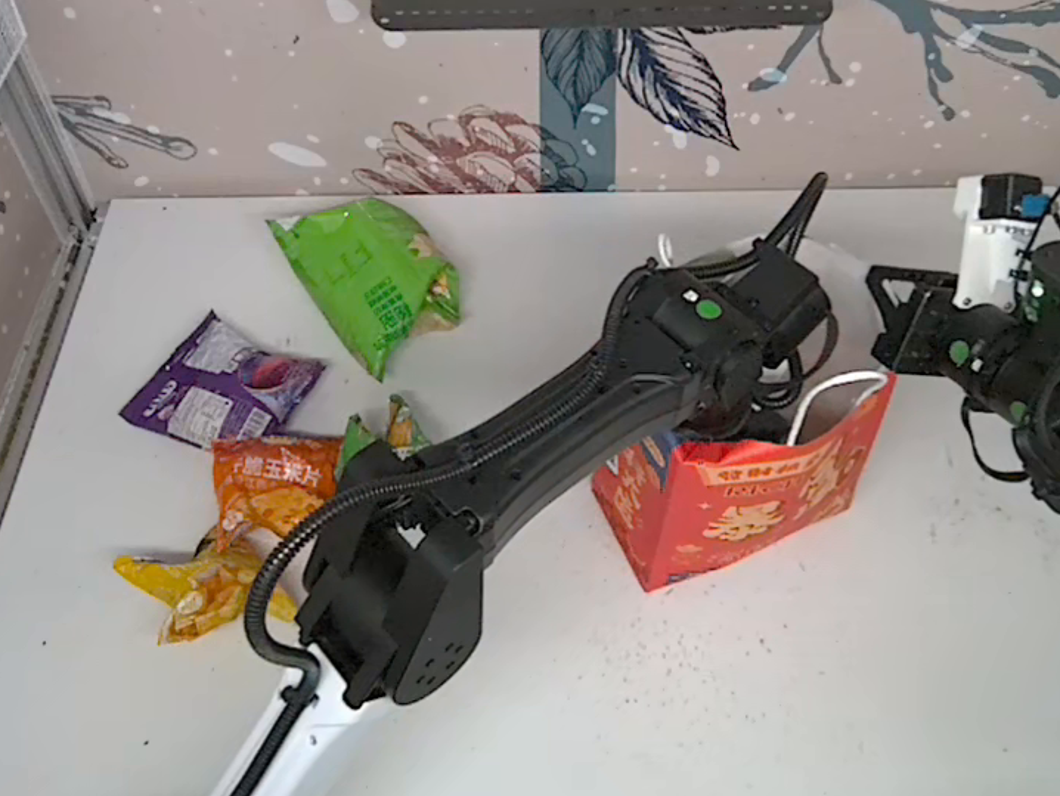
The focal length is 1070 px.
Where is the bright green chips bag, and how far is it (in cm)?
(386, 279), 106.4 cm
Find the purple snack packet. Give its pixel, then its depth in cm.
(214, 389), 102.0 cm
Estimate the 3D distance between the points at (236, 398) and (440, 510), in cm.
49.7
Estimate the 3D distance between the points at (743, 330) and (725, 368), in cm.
2.6
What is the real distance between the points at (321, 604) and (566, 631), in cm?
35.2
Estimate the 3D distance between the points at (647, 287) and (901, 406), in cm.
27.6
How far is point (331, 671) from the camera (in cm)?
59.7
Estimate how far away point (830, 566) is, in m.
0.941
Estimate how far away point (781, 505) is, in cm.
79.9
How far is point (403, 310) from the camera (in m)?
1.050
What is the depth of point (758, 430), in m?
0.815
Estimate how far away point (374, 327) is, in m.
1.043
